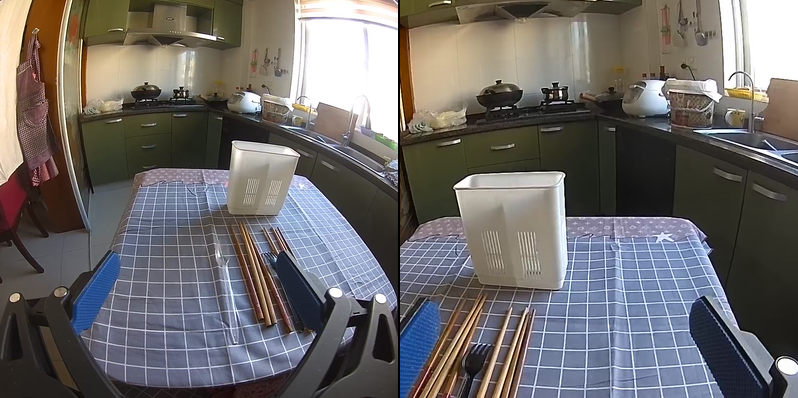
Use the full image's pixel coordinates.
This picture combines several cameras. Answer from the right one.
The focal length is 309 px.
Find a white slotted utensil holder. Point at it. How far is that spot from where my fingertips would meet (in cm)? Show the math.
Where the fingertips would meet: pixel (562, 302), depth ~ 12.9 cm
White slotted utensil holder: pixel (517, 229), depth ~ 39.8 cm
Forward = object depth - fingertip depth = 39.8 - 12.9 = 26.9 cm
Right of the fingertips ~ -5.7 cm
Down from the fingertips ~ -2.1 cm
Distance = sqrt(forward**2 + right**2 + down**2) = sqrt(26.9**2 + (-5.7)**2 + (-2.1)**2) = 27.6 cm
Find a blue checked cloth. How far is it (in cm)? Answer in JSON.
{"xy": [623, 338], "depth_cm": 33.9}
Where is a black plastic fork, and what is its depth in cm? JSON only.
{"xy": [462, 392], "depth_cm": 27.5}
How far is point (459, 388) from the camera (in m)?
0.280
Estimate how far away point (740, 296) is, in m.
0.888
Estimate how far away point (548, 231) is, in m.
0.392
